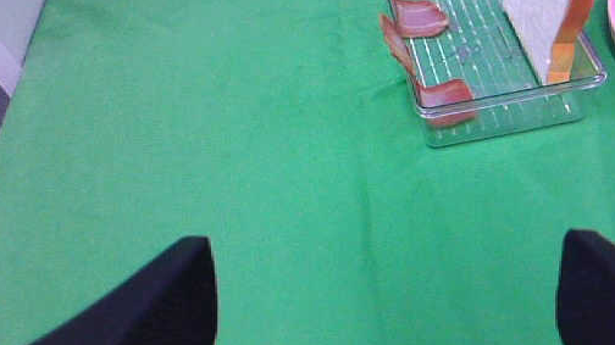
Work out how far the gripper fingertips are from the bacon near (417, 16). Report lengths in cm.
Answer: Around 43.6 cm to the bacon near (417, 16).
